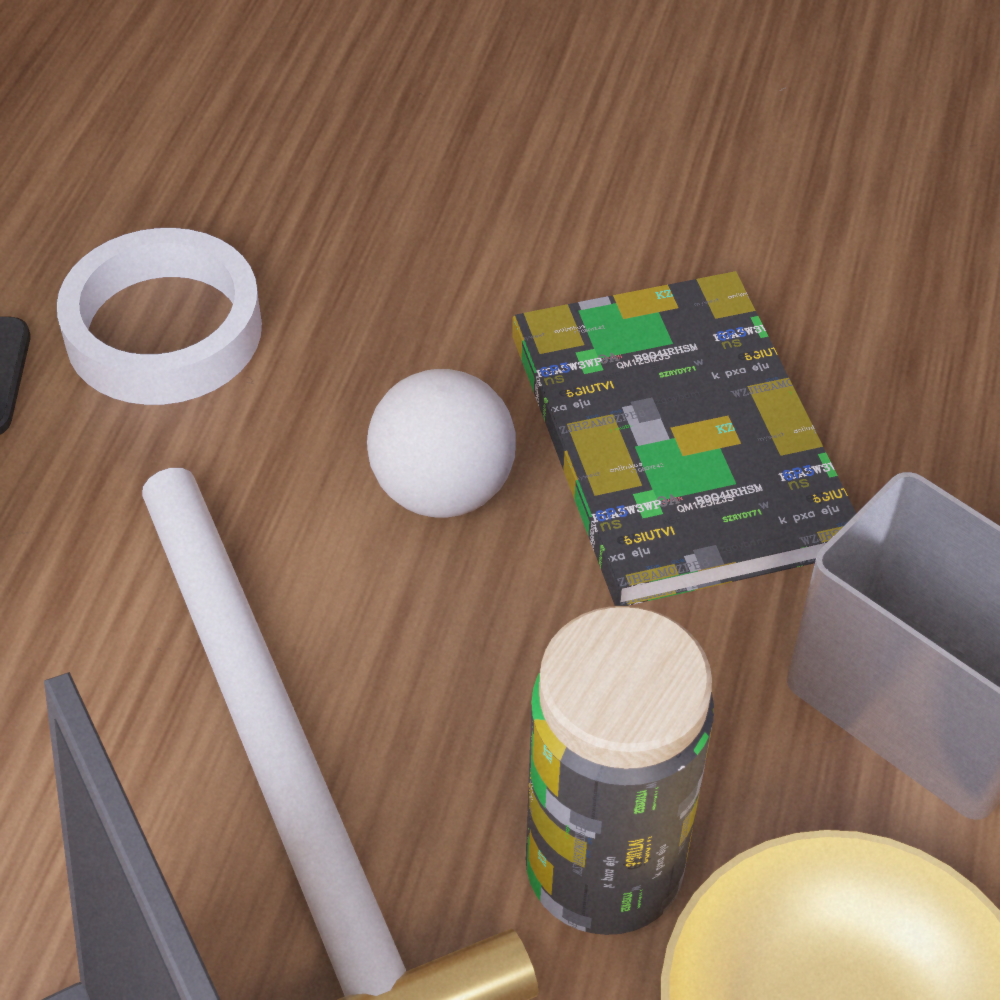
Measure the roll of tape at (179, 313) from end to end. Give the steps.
Actual span ~ 9.6 cm
Endpoints: (61, 330), (258, 302)
Span in the image = sqrt((258 - 61)**2 + (330 - 302)**2) = 199 px
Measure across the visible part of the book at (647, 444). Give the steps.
Actual span ~ 12.1 cm
Endpoints: (566, 476), (794, 389)
Span in the image = sqrt((794 - 566)**2 + (476 - 389)**2) = 244 px
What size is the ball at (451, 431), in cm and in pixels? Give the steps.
Actual span ~ 6.6 cm
Endpoints: (389, 495), (493, 390)
Span in the image = sqrt((493 - 389)**2 + (495 - 390)**2) = 148 px
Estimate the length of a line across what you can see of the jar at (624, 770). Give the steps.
Actual span ~ 6.2 cm
Endpoints: (529, 767), (702, 773)
Span in the image = sqrt((702 - 529)**2 + (773 - 767)**2) = 173 px
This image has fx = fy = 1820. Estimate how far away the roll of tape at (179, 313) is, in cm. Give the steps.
Depth = focal length * actual span / span in the image = 1820 * 9.6 / 199 = 87.8 cm
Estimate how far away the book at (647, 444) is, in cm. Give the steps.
Depth = focal length * actual span / span in the image = 1820 * 12.1 / 244 = 90.3 cm
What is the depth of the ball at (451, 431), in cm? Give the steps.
Depth = focal length * actual span / span in the image = 1820 * 6.6 / 148 = 81.2 cm
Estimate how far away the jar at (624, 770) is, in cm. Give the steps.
Depth = focal length * actual span / span in the image = 1820 * 6.2 / 173 = 65.2 cm
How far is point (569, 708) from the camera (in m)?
0.608
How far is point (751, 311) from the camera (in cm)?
90.0
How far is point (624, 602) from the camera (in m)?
0.810
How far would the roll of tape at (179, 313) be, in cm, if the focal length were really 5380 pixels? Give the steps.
Depth = focal length * actual span / span in the image = 5380 * 9.6 / 199 = 259.5 cm
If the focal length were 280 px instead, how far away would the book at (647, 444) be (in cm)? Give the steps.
Depth = focal length * actual span / span in the image = 280 * 12.1 / 244 = 13.9 cm
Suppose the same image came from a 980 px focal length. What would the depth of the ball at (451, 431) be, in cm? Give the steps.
Depth = focal length * actual span / span in the image = 980 * 6.6 / 148 = 43.7 cm
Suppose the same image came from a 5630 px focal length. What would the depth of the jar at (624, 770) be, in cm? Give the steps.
Depth = focal length * actual span / span in the image = 5630 * 6.2 / 173 = 201.8 cm
